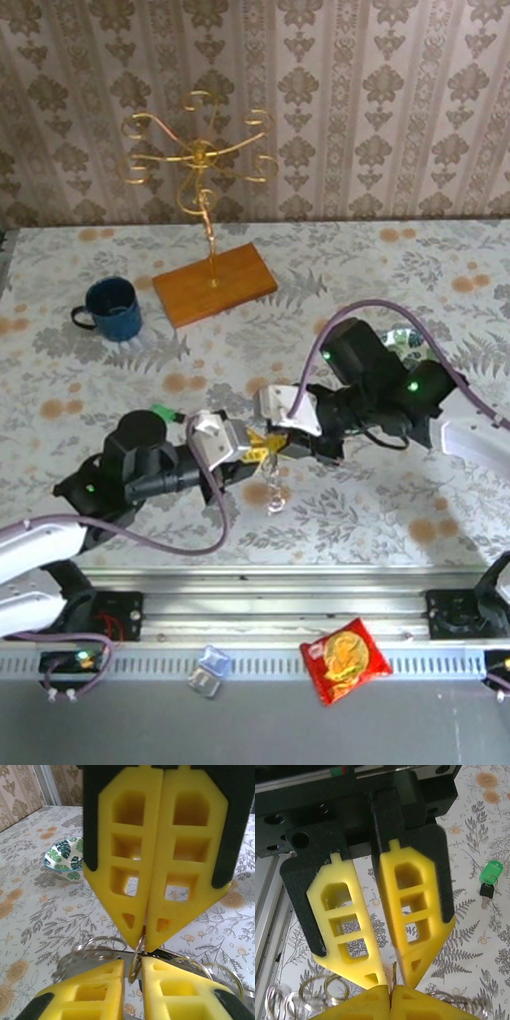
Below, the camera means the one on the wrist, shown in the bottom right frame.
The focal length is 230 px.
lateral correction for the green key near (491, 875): Right
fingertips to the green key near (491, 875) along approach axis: 23.9 centimeters
